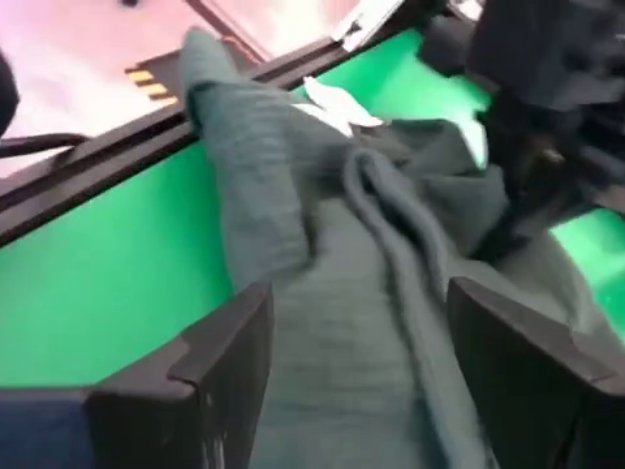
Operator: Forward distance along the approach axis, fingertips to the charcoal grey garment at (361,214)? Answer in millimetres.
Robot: approximately 94 mm
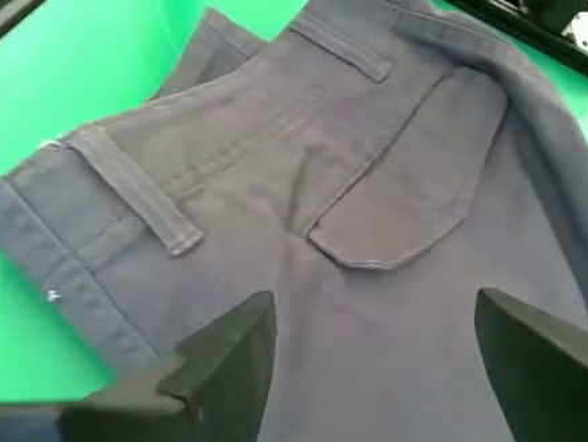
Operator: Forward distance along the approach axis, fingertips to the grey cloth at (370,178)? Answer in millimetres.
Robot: approximately 122 mm
